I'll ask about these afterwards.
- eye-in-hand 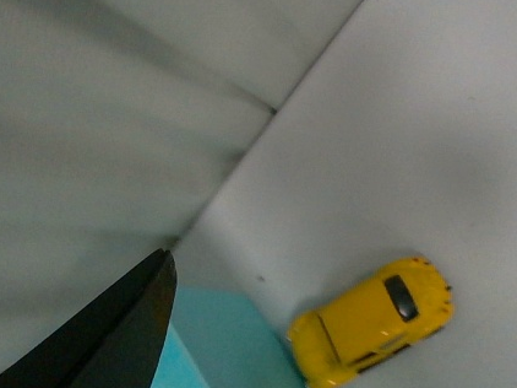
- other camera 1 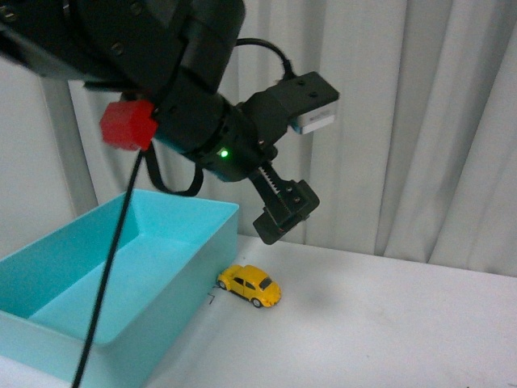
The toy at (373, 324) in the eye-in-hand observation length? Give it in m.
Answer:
0.102 metres
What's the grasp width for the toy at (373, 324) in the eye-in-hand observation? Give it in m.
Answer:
0.045 metres
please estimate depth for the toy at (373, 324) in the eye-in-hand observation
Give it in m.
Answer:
0.268 metres
